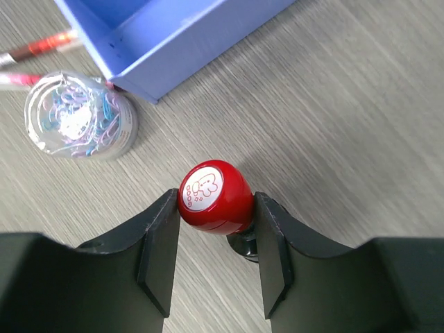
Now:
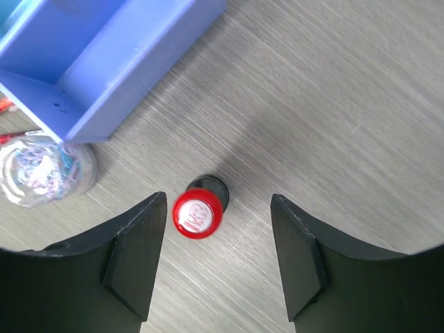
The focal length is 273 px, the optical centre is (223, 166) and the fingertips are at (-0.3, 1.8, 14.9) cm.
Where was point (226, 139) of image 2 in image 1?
[294, 129]
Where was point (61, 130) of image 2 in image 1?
[114, 66]
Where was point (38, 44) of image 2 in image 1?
out of view
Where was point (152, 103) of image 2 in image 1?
[216, 72]
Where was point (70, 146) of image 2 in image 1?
[115, 96]
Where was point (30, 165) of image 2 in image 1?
[65, 108]
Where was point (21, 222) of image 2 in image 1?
[38, 177]
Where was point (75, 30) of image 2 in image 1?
out of view
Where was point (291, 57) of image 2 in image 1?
[391, 49]
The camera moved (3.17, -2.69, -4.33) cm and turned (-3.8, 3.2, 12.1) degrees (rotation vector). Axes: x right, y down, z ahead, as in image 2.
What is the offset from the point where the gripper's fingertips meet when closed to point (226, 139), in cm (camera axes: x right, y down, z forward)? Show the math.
Same point in image 1: (294, 129)
Lens distortion: small
Corrected for the turn = (294, 129) rotated by (3.8, -3.2, -12.1) degrees = (268, 99)
Disparity in x = 268 - 226 = 42 px
Pixels from centre = 268 - 223 = 45 px
Depth = (focal length * move right - pixels from centre * move ahead) / disparity = (273 * 3.17 - 45 * (-4.33)) / 42 = (865.41 - (-194.85)) / 42 = 1060.26 / 42 = 25.2 cm
Right of the camera = (x - centre x) * depth / focal length = (226 - 223) * 25.2 / 273 = 0.3 cm
Down from the camera = (y - centre y) * depth / focal length = (139 - 166) * 25.2 / 273 = -2.5 cm
Offset = (right, down, depth) - fingertips = (0.3, -2.5, 25.2) - (-0.3, 1.8, 14.9) = (0.6, -4.3, 10.3) cm
Would the fingertips close on that exact spot? no
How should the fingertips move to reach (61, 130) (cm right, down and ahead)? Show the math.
Same point in image 1: (114, 66)
Lens distortion: small
Corrected for the turn = (114, 66) rotated by (3.8, -3.2, -12.1) degrees = (71, 70)
Disparity in y = 70 - 130 = -60 px
Pixels from centre = 70 - 166 = -96 px
Depth = (focal length * move down - pixels from centre * move ahead) / disparity = (273 * (-2.69) - (-96) * (-4.33)) / (-60) = (-734.37 - 415.68) / (-60) = -1150.05 / (-60) = 19.2 cm
Right of the camera = (x - centre x) * depth / focal length = (61 - 223) * 19.2 / 273 = -11.4 cm
Down from the camera = (y - centre y) * depth / focal length = (130 - 166) * 19.2 / 273 = -2.5 cm
Offset = (right, down, depth) - fingertips = (-11.4, -2.5, 19.2) - (-0.3, 1.8, 14.9) = (-11.1, -4.3, 4.3) cm
Would the fingertips close on that exact spot? no
